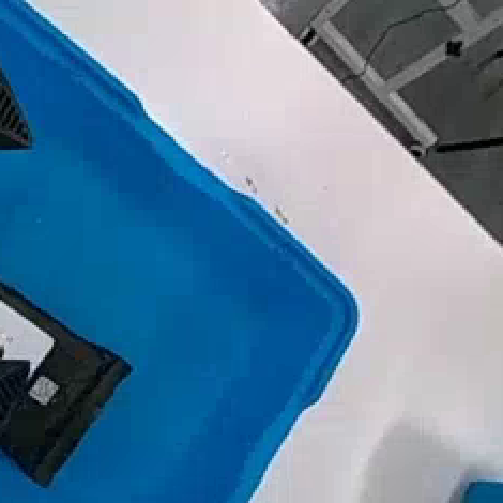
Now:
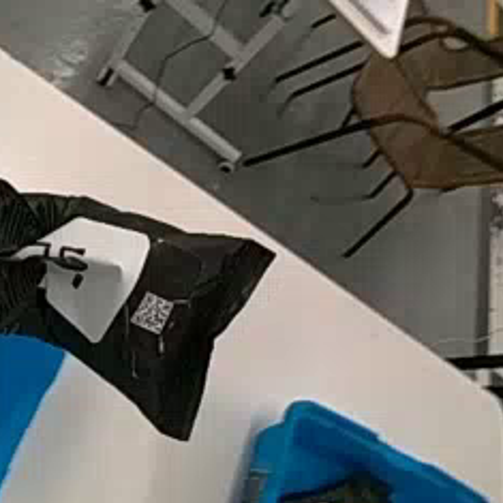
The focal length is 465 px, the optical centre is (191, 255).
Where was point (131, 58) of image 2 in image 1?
[340, 22]
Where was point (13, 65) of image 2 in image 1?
[291, 42]
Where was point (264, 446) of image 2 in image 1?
[476, 501]
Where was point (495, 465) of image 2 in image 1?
out of view
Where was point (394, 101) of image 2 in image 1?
out of view
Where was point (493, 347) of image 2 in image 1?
out of view
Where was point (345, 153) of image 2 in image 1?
out of view
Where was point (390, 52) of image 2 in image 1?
out of view
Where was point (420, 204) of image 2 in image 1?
out of view
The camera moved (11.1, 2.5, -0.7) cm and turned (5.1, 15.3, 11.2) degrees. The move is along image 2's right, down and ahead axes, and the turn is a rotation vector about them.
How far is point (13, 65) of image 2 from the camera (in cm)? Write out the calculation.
Match in image 1: (291, 42)
Lens distortion: small
With the camera's turn undone = (291, 42) rotated by (-5.1, -15.3, -11.2) degrees = (127, 89)
Disparity in x = 127 - 13 = 114 px
Pixels from centre = 127 - 191 = -64 px
Depth = (focal length * move right - pixels from centre * move ahead) / disparity = (465 * 11.1 - (-64) * (-0.7)) / 114 = (5161.5 - 44.8) / 114 = 5116.7 / 114 = 44.9 cm
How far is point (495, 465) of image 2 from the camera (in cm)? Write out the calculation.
Match in image 1: out of view, so can't triangulate
Depth ~ 68.4 cm
